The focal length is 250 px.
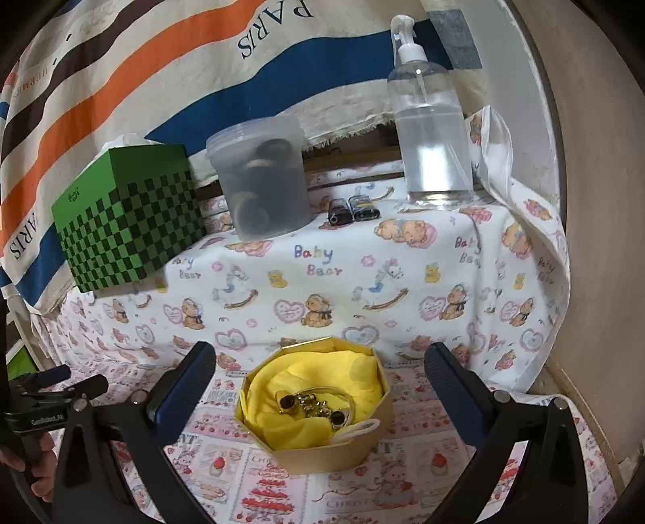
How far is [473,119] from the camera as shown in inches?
7.03

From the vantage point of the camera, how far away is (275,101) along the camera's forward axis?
22.6cm

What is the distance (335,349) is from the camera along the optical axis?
23.1 cm

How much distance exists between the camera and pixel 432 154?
199 millimetres

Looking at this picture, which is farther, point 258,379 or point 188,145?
point 188,145

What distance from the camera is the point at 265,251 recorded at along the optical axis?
198mm

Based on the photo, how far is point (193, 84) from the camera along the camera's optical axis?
0.681 ft

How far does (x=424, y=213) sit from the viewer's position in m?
0.185

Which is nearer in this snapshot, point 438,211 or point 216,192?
point 438,211

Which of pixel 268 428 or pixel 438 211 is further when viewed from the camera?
pixel 438 211

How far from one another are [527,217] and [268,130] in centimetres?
23.2

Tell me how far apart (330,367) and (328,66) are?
296 mm

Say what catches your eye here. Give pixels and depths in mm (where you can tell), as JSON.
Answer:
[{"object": "translucent tub", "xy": [266, 181], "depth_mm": 196}, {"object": "clear pump bottle", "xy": [431, 133]}, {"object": "gold octagonal box", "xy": [319, 443], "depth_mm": 128}, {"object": "pale bangle", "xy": [359, 429]}, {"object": "green checkered box", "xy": [129, 226], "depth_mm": 173}, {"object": "striped cloth", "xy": [161, 81]}]

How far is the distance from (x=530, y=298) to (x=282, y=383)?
0.271 metres

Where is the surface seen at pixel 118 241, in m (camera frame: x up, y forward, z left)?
(0.030, 0.178, 0.195)

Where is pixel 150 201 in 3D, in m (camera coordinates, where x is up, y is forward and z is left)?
(0.073, 0.202, 0.175)

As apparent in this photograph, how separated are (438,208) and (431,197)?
0.038m

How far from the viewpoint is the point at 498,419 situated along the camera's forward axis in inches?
1.94
